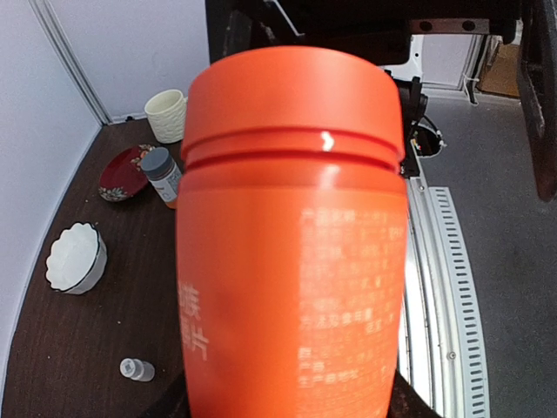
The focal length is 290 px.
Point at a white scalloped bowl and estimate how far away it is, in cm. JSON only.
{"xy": [76, 261], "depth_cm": 45.0}
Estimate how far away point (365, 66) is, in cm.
4.7
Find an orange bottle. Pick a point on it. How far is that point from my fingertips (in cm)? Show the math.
Where the fingertips would meet: pixel (289, 370), depth ≈ 9.3 cm
Orange bottle: pixel (292, 215), depth ≈ 4.3 cm
Forward = object depth - fingertip depth = 4.3 - 9.3 = -5.0 cm
Right of the fingertips ≈ 0.0 cm
Down from the fingertips ≈ -5.3 cm
Straight-line distance = √(forward² + right² + down²) = √((-5.0)² + 0.0² + (-5.3)²) = 7.3 cm
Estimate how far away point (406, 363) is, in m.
0.324
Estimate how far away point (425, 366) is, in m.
0.316
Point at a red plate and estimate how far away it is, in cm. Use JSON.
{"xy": [123, 178], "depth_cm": 55.8}
